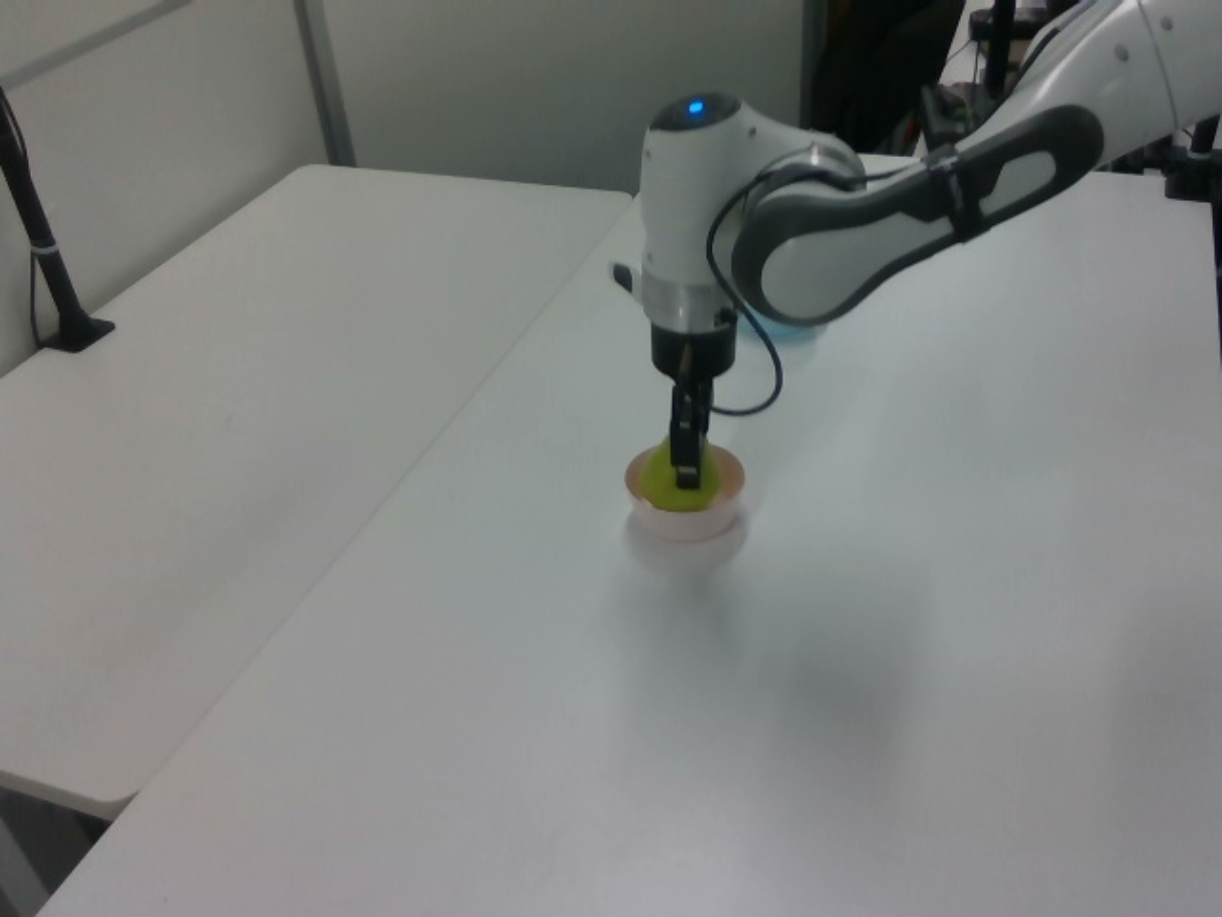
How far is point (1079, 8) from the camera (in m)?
0.801
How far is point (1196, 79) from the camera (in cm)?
76.4
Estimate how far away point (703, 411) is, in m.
1.029
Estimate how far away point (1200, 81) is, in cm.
76.4
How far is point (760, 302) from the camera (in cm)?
84.2
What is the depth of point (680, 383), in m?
0.996
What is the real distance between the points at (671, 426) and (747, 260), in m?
0.203
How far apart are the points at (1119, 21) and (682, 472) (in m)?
0.497
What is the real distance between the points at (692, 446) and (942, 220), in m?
0.301
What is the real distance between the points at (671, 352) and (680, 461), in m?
0.104
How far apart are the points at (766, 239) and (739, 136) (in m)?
0.102
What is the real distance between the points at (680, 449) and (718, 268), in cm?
16.9
